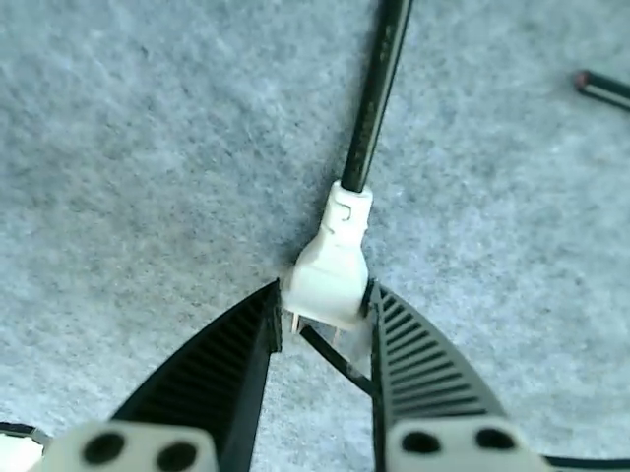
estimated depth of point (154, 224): 12.6 cm
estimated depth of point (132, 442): 7.2 cm
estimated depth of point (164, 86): 10.1 cm
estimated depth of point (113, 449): 7.2 cm
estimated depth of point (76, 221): 13.2 cm
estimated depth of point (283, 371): 15.6 cm
